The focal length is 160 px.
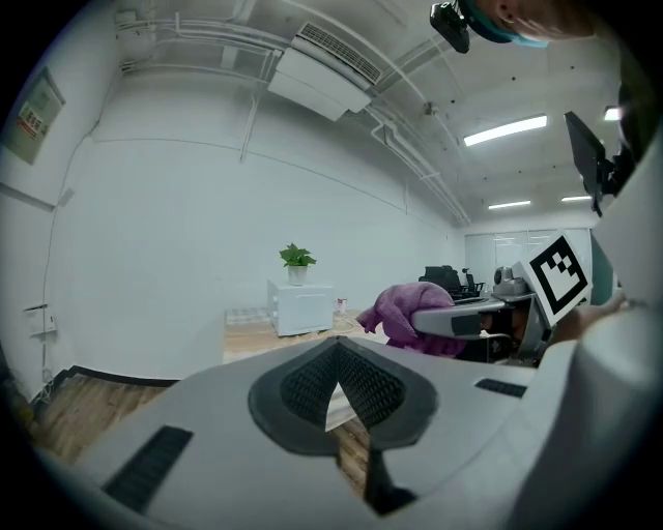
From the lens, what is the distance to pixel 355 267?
1.919m

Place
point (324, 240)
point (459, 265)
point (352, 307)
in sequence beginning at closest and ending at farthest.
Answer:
point (324, 240) < point (352, 307) < point (459, 265)

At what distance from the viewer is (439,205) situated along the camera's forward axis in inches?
151.20

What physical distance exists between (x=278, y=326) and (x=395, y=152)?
2.539 metres

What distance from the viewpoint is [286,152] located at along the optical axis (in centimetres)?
137.4

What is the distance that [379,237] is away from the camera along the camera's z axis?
7.216 feet

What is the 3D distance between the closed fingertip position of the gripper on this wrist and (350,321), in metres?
0.936

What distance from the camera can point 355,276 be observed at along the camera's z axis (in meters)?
1.919

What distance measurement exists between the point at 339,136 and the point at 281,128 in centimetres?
81.8

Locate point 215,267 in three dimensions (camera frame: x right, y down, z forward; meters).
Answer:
(-0.930, 0.039, 1.062)

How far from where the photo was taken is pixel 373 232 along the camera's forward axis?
2.118 m

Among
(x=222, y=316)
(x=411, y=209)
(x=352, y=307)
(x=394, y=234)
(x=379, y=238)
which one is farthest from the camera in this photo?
(x=411, y=209)

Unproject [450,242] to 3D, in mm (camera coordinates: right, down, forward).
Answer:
(3720, -643, 4338)

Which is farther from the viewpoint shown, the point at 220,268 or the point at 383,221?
the point at 383,221

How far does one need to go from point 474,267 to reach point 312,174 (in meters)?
6.140

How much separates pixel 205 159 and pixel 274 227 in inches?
33.77

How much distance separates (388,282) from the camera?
233.3 cm

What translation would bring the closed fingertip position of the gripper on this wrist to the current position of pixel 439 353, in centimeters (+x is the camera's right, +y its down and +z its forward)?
(11.5, 5.2, 3.7)

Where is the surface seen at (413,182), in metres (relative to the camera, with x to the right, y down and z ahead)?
(1.689, -1.702, 2.900)

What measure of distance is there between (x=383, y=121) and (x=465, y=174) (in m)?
3.425

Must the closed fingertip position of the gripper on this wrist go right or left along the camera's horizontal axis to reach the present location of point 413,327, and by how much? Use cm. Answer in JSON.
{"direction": "right", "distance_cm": 8.5}

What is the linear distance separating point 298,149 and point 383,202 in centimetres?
144.0

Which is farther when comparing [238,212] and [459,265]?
[459,265]

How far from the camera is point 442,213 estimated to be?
3987 mm

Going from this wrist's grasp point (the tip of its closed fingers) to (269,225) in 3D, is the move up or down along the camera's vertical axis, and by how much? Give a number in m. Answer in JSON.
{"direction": "up", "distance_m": 0.389}

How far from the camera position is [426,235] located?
3.180 metres

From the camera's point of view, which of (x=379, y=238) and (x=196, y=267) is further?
(x=379, y=238)
